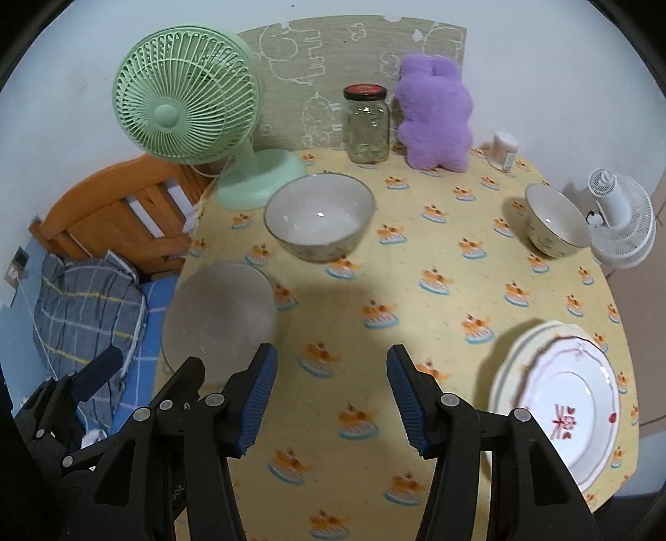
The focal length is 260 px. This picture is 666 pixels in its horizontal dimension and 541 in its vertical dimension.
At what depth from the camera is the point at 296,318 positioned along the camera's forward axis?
0.285m

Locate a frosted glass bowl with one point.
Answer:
(221, 321)

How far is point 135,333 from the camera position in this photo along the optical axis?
0.610 meters

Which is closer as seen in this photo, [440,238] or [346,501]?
[346,501]

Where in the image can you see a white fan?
(624, 220)

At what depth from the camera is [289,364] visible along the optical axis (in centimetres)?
25.8

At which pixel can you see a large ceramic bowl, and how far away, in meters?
(321, 216), 0.327 meters

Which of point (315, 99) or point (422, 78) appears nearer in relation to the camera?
point (422, 78)

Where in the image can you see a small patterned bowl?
(556, 220)

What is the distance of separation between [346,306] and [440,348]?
0.373 feet

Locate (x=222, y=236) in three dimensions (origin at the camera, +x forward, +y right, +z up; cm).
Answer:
(36.7, -16.7, 7.4)

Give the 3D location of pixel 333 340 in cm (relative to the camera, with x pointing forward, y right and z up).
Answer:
(26.7, 0.2, -5.8)

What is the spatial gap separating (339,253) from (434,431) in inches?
9.00

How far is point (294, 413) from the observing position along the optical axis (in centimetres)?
23.0

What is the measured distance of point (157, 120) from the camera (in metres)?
0.203

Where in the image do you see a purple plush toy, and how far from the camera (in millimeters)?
(435,116), 325 millimeters

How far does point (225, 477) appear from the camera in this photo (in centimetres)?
4.8

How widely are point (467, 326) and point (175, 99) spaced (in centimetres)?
41.5

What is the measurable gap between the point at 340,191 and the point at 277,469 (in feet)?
1.070

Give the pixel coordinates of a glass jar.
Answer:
(369,124)

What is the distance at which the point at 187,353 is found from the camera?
212 mm

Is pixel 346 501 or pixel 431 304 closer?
pixel 346 501

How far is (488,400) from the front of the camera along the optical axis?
21.0 cm
